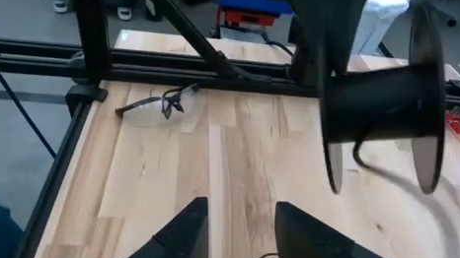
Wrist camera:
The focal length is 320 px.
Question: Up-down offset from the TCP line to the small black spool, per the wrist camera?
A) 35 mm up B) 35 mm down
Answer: A

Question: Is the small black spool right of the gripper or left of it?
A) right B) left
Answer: A

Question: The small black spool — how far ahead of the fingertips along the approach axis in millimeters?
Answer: 14 mm

